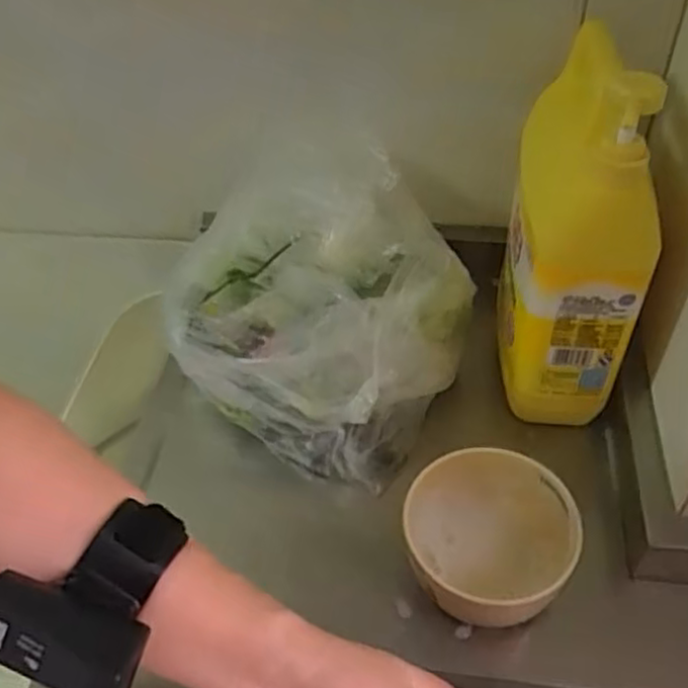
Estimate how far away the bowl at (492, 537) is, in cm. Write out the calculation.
Edge pixels: (403, 532), (583, 532)
True size ≈ 12.1 cm
Size in pixels = 583 − 403 = 180 px
Focal length ≈ 710 px
Depth = focal length × true size / size in pixels = 710 × 12.1 / 180 = 47.7 cm
